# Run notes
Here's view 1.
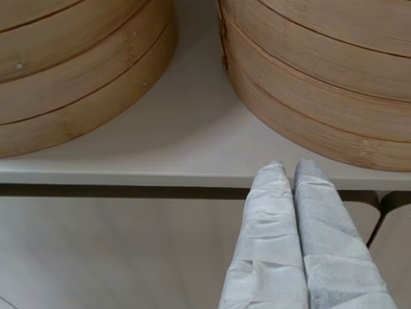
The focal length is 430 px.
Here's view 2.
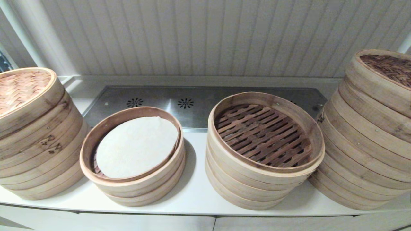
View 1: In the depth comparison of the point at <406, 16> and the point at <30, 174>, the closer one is the point at <406, 16>.
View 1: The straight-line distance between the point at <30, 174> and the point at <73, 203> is 3 centimetres.
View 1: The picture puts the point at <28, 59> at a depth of 23 centimetres.
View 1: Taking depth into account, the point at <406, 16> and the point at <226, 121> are 13 centimetres apart.
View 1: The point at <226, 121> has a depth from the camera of 28 centimetres.
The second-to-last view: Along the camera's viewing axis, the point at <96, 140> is 28 centimetres out.
